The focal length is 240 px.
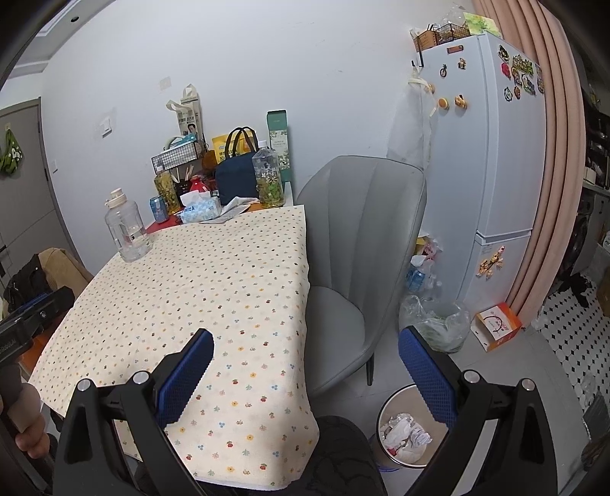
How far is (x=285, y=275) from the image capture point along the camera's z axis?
45.0cm

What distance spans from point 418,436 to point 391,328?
26.73 inches

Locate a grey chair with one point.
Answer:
(362, 244)

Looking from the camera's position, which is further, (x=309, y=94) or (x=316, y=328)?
(x=309, y=94)

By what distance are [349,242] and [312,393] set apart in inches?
18.20

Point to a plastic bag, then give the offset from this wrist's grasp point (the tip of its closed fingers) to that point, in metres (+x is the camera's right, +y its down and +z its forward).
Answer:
(435, 320), offset (0.589, 0.231, 0.793)

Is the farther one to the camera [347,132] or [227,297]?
[347,132]

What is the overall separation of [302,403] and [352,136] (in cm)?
114.7

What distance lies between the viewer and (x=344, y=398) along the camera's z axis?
2.915 feet

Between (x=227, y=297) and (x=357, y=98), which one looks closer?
(x=227, y=297)

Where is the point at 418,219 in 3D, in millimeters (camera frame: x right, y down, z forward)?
(252, -94, 471)

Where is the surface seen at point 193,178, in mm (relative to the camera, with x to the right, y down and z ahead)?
(-438, -326, 804)

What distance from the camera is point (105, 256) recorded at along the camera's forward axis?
1305mm

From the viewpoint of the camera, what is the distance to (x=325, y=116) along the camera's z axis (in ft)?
3.218

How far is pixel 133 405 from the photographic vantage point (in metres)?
0.048

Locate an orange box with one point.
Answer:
(496, 326)

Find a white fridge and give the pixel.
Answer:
(488, 152)

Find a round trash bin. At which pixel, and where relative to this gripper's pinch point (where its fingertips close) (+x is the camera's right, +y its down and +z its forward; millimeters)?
(393,412), offset (265, 419, 435)

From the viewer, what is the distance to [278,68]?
0.830 m

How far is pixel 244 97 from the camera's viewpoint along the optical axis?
899 mm

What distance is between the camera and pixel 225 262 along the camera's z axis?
51.3cm

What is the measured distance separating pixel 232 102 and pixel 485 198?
3.936 feet
